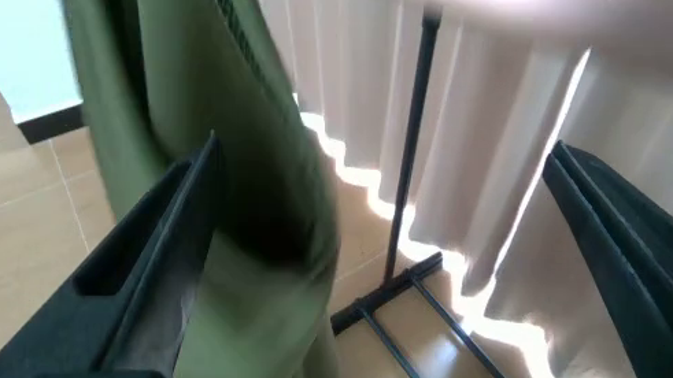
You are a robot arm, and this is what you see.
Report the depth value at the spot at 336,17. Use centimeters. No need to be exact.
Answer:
97 cm.
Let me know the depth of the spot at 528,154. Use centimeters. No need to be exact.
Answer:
77 cm.
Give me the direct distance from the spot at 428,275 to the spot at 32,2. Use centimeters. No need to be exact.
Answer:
141 cm.
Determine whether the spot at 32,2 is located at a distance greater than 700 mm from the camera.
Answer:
Yes.
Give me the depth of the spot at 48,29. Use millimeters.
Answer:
1419 mm.
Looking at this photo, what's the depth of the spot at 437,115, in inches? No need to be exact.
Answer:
36 in.
